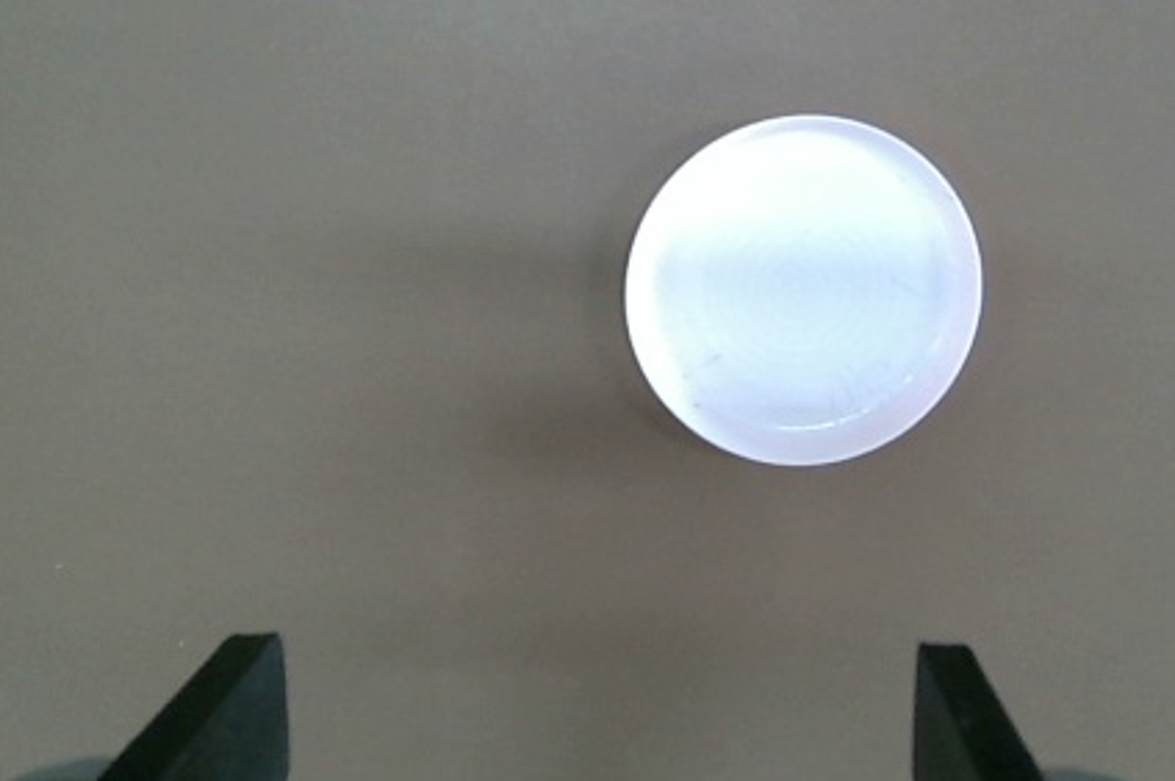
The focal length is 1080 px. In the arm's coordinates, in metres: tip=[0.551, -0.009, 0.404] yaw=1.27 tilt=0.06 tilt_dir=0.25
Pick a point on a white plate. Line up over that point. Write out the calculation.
White plate: at (805, 261)
Spot straight below the gripper: (628, 270)
Offset right in the picture ≈ 0.092 m
Offset up in the picture ≈ 0.000 m
Picture right, in the arm's axes = (cos(yaw), sin(yaw)) = (cos(1.27), sin(1.27)) = (0.296, 0.955)
Picture up, in the arm's axes = (-sin(yaw), cos(yaw)) = (-0.955, 0.296)
Move = offset right × picture right + offset up × picture up = 0.092 × (0.296, 0.955) + 0.000 × (-0.955, 0.296) = (0.027, 0.088) m
Target = tip + move = (0.551, -0.009) + (0.027, 0.088) = (0.578, 0.079) m
Distance to move = √(0.027² + 0.088²) = 0.092 m
Already lined up (within 0.02 m)? 0.092 ≥ 0.02, so no
